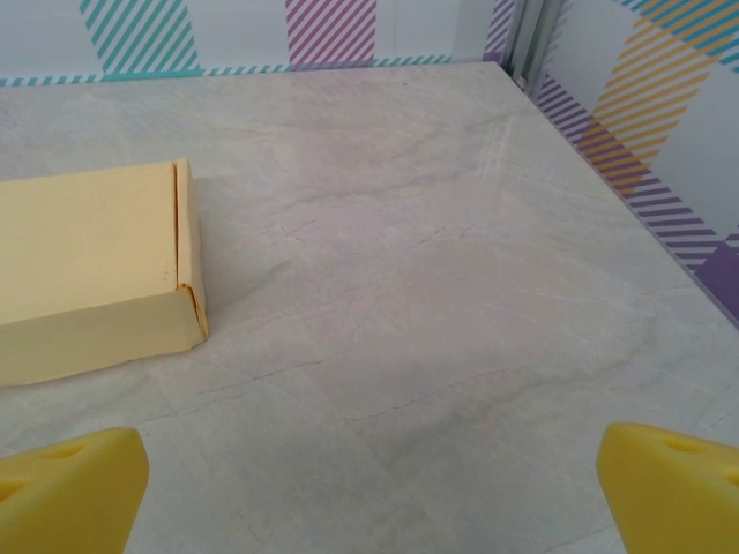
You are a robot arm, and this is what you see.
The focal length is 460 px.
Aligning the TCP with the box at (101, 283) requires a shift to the left.
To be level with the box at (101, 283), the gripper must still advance 10.5 centimeters.
